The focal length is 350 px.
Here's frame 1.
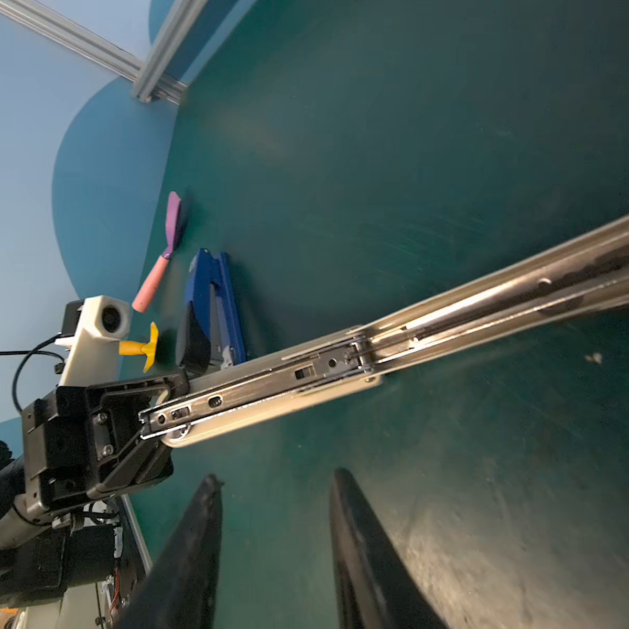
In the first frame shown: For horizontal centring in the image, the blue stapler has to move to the right.
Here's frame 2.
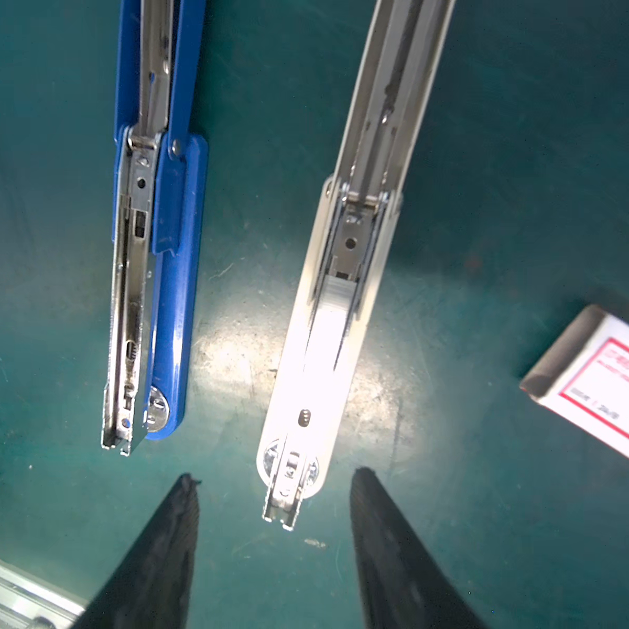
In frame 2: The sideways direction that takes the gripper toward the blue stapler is left.
